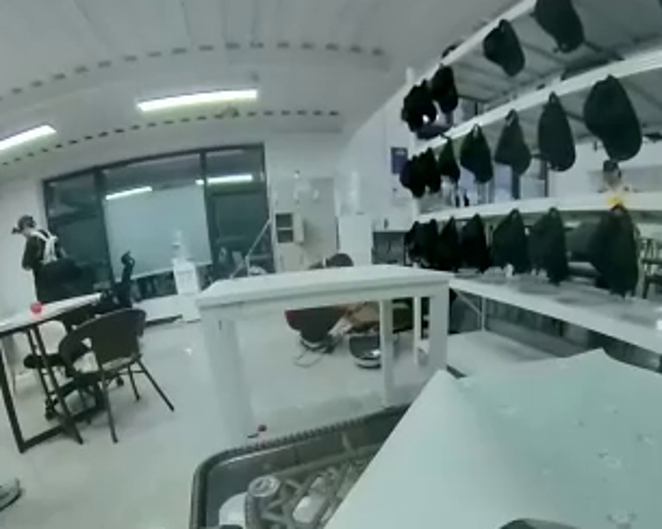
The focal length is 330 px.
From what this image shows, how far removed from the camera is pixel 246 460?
1.001 ft

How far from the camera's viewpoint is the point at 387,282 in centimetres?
101.4

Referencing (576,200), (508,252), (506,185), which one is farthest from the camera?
(506,185)

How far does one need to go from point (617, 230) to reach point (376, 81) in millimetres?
3658

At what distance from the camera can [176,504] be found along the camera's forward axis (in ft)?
3.287

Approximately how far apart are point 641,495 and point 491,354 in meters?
1.812

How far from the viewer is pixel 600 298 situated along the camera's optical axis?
1.127 metres

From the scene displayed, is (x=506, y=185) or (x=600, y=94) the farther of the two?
(x=506, y=185)

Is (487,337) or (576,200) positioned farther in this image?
(487,337)

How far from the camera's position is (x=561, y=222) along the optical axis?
3.352ft

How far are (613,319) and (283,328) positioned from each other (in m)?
3.090

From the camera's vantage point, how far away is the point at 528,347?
6.034 ft

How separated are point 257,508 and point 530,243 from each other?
119.1 centimetres

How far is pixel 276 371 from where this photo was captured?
2.307 meters

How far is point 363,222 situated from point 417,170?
10.058ft

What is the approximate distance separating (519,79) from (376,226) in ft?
11.493

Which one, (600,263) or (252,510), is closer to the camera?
(252,510)

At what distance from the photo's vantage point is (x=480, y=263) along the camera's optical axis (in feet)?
4.844

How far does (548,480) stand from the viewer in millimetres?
215

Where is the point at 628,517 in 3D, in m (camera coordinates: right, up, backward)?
(0.247, -0.191, -0.148)

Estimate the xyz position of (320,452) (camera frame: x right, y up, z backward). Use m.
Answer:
(-0.016, -0.202, -0.317)

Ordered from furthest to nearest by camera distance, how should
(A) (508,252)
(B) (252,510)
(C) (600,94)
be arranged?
(A) (508,252) > (C) (600,94) > (B) (252,510)

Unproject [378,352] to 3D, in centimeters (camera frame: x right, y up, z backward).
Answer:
(35.5, -65.0, -237.9)
